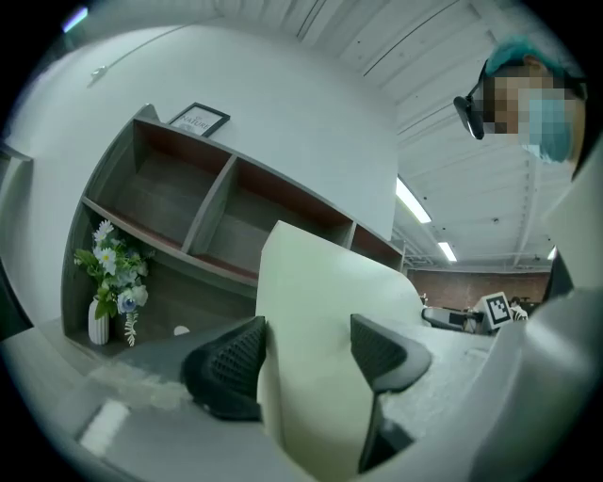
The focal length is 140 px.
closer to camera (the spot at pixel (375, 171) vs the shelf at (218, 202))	The shelf at (218, 202)
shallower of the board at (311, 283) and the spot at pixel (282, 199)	The board at (311, 283)
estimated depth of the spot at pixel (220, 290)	32.2 cm
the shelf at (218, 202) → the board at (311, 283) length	26.3 cm
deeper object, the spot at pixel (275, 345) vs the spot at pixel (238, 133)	The spot at pixel (238, 133)
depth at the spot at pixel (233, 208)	34.9 cm
